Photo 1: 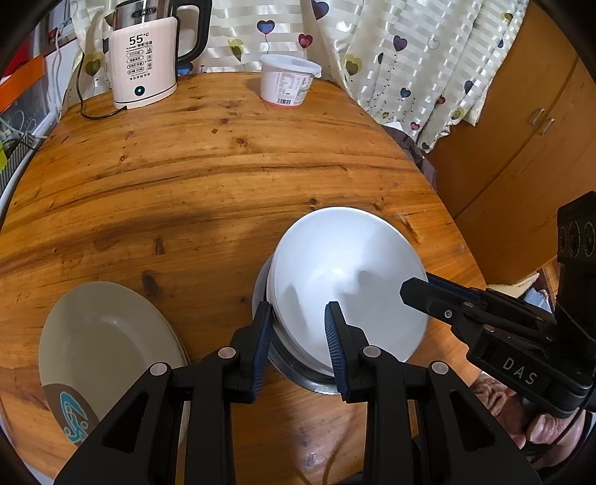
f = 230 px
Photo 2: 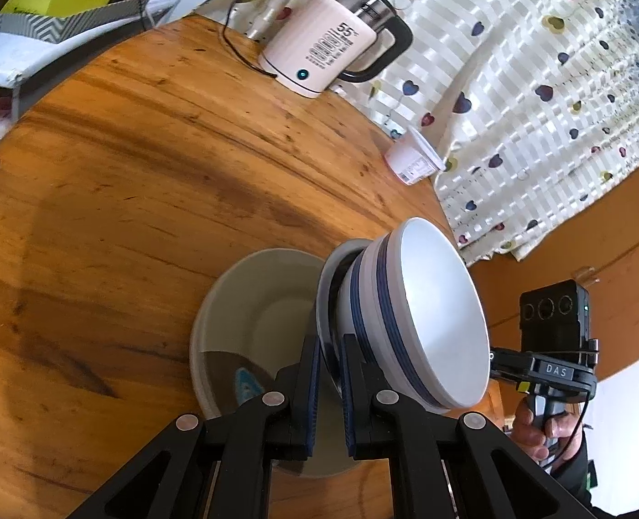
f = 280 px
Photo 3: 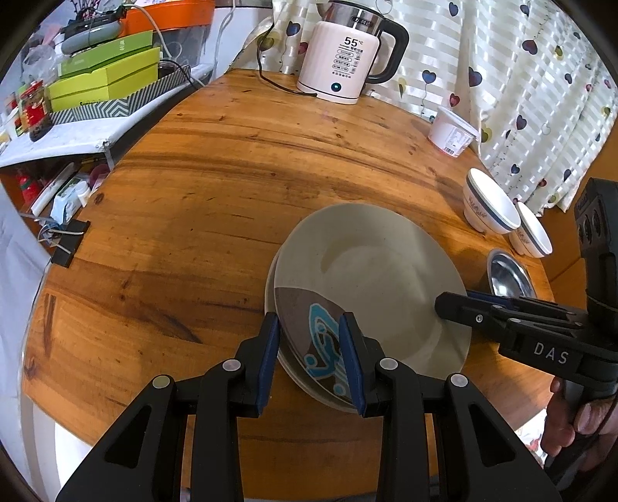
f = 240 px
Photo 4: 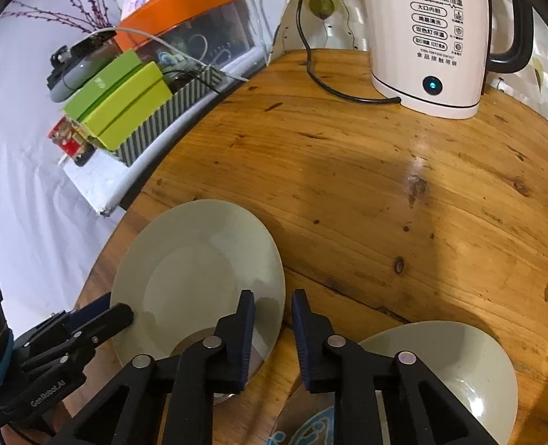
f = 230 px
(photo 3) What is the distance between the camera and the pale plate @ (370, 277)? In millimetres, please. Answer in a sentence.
I'd say 160 millimetres.
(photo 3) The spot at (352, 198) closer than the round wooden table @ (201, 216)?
No
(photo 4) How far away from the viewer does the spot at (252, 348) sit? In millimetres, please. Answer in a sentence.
It's 112 millimetres away.
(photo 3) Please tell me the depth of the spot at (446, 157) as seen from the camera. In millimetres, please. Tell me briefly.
Estimated at 425 millimetres.
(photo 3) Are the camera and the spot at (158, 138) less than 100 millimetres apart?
No
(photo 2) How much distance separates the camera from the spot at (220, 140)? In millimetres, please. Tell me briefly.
Maybe 246 millimetres.
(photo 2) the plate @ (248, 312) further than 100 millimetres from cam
Yes
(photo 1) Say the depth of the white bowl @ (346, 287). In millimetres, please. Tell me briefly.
175 millimetres or so.
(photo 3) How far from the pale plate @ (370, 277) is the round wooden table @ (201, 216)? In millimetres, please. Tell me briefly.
~147 millimetres
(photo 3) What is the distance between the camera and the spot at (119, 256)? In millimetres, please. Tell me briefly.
About 148 millimetres from the camera.
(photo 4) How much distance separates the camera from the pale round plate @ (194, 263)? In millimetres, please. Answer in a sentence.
The camera is 159 millimetres from the pale round plate @ (194, 263).
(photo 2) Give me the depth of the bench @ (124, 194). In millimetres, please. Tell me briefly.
158 millimetres, roughly.
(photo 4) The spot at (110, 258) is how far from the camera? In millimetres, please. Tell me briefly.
Roughly 208 millimetres from the viewpoint.
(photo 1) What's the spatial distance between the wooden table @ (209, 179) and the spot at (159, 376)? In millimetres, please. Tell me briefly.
About 229 millimetres, straight-line.
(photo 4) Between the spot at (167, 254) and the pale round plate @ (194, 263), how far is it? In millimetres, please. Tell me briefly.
Roughly 30 millimetres.
